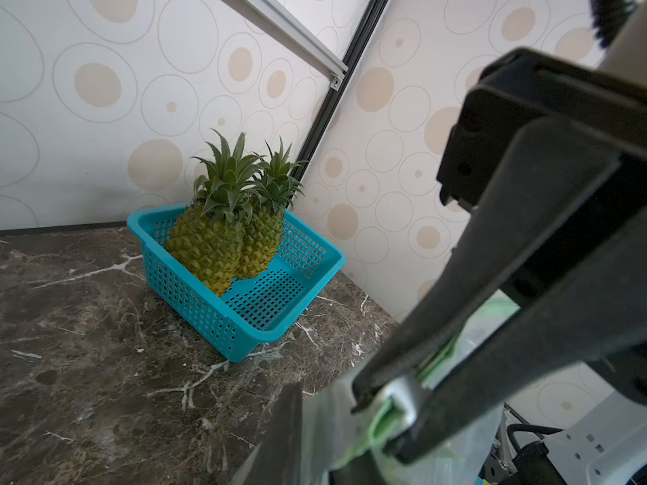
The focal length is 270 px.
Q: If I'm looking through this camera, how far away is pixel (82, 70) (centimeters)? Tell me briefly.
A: About 36.1 cm from the camera.
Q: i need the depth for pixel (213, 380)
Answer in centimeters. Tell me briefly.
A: Approximately 35.9 cm.
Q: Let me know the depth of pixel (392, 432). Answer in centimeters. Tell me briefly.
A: Roughly 6.1 cm.
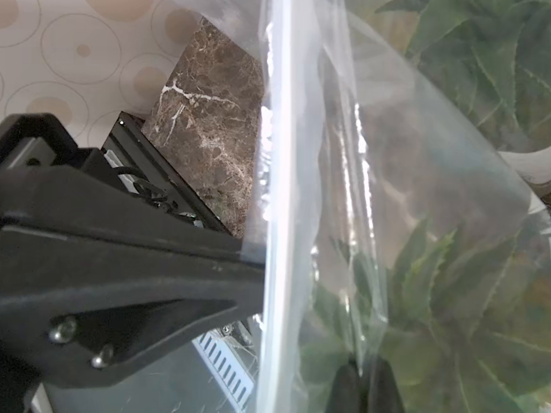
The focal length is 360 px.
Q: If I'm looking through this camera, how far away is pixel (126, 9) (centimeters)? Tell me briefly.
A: About 64.3 cm from the camera.
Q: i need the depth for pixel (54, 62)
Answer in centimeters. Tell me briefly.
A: Approximately 63.6 cm.
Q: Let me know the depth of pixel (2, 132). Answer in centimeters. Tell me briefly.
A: Roughly 15.1 cm.
